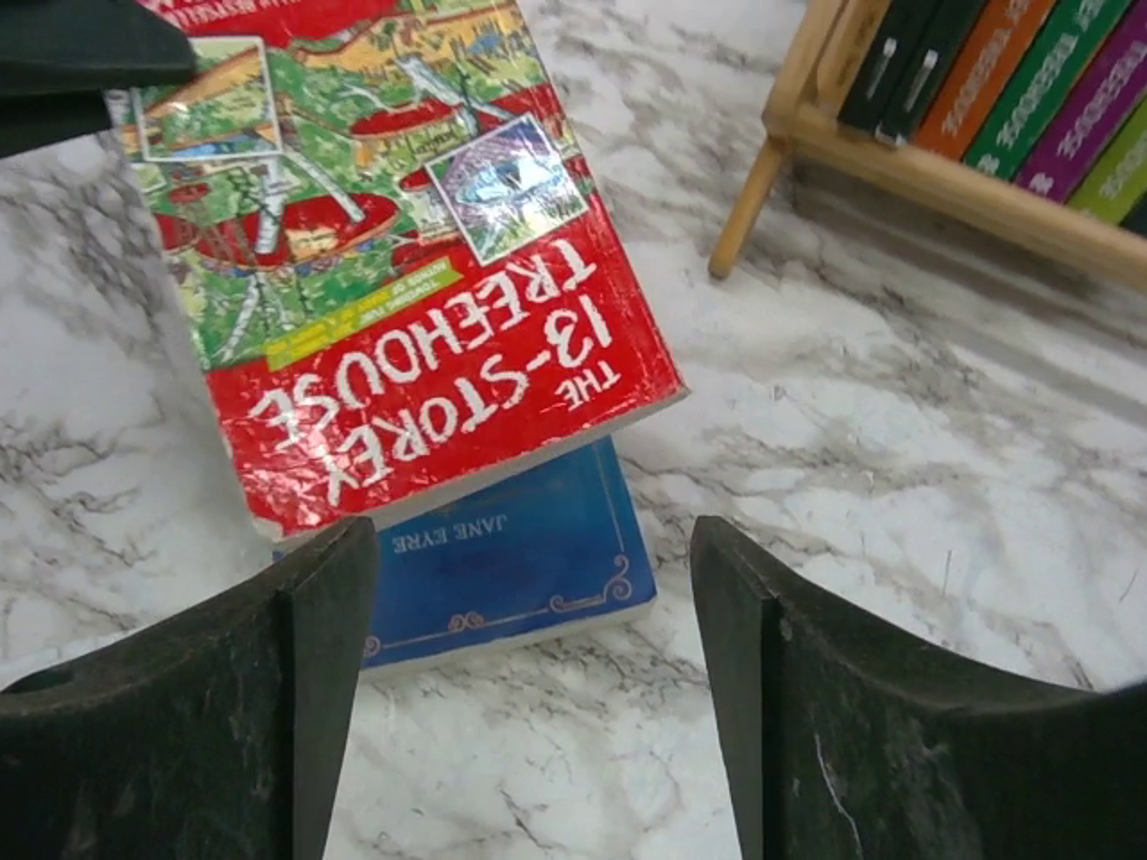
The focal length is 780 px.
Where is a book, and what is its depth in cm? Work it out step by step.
Location: (429, 344)
Endpoints: (180, 294), (577, 148)
Span in the image = sqrt((577 - 180)**2 + (294 - 148)**2) = 423 px
True span ~ 12.7 cm
Depth = focal length * true span / span in the image = 780 * 12.7 / 423 = 23.4 cm
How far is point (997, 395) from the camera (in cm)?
38.8
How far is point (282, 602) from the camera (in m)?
0.099
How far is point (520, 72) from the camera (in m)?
0.251
